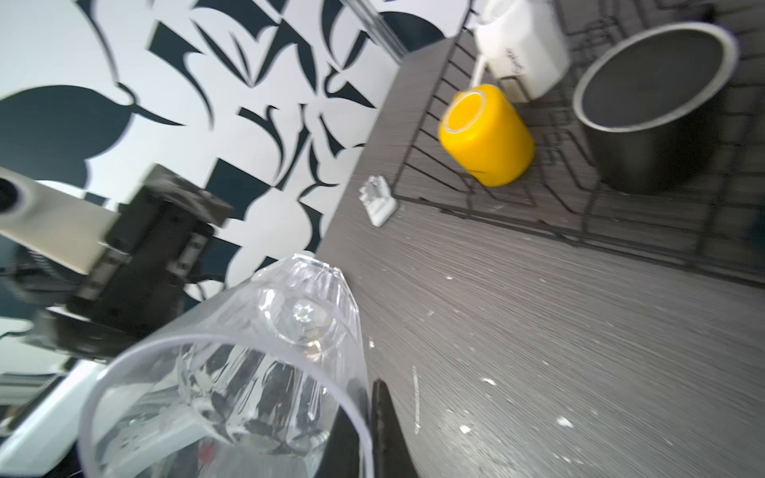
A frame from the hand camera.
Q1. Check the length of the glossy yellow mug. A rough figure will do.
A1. It's about 123 millimeters long.

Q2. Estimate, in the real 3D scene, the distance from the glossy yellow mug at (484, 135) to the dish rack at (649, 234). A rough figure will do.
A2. Just about 179 millimeters.

